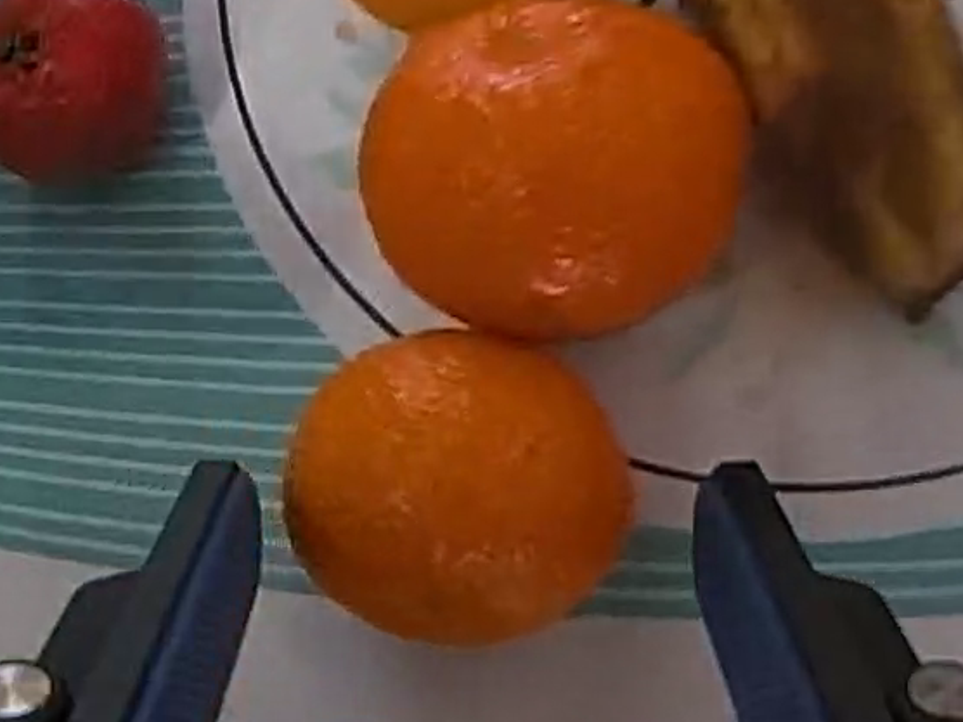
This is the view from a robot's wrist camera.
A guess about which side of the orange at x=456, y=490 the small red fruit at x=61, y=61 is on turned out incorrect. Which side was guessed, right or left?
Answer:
right
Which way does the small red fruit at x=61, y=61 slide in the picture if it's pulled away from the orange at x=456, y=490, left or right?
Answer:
left
